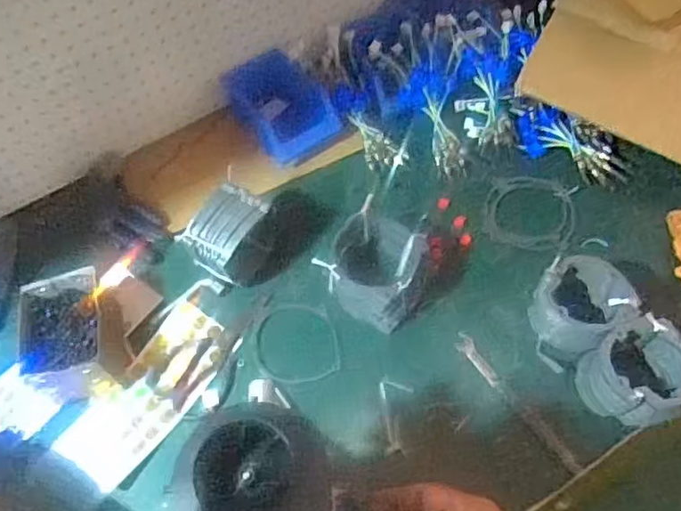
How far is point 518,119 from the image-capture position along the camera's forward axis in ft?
3.04

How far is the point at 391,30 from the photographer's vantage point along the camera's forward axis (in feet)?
3.22

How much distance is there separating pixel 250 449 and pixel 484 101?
722mm

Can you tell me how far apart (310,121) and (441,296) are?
343 mm

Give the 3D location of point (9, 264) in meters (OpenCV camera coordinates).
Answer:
(-0.469, 0.013, 0.827)

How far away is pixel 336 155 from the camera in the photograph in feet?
3.02

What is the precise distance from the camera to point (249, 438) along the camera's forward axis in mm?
409

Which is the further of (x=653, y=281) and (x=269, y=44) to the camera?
(x=269, y=44)

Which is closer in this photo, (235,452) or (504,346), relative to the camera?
(235,452)

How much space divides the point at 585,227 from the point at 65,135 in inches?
30.26

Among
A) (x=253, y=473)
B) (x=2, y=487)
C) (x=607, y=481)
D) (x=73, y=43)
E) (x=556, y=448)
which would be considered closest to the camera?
(x=2, y=487)

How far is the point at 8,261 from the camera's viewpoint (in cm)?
82.6

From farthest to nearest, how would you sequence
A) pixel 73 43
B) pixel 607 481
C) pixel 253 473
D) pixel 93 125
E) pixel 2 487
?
1. pixel 607 481
2. pixel 93 125
3. pixel 73 43
4. pixel 253 473
5. pixel 2 487

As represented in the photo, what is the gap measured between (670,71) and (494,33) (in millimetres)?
275

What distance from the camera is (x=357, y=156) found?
3.051 ft

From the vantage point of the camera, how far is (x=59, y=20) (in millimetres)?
762

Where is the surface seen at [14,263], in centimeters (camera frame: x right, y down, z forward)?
(-46.4, 1.1, 83.2)

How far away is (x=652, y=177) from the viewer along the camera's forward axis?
0.90m

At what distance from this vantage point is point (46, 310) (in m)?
0.74

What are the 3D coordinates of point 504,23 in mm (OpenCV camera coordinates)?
(272, -387, 1030)

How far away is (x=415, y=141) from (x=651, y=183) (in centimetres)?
33.8

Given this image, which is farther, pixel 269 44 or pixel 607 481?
pixel 607 481

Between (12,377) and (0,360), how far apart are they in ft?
0.15
